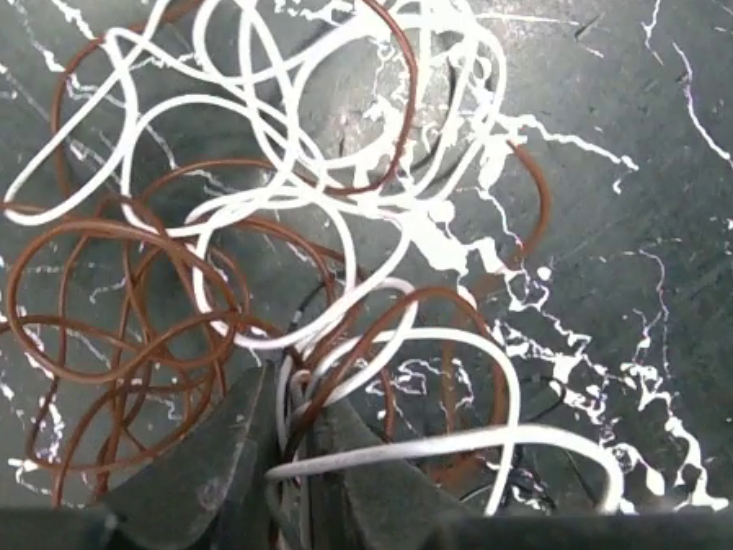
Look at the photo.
lens-to-pixel [168, 134] distance: 194 mm
foreground pick, pixel [519, 92] vs pixel [544, 382]: Pixel [519, 92]
measured depth of pixel [461, 67]: 207 mm
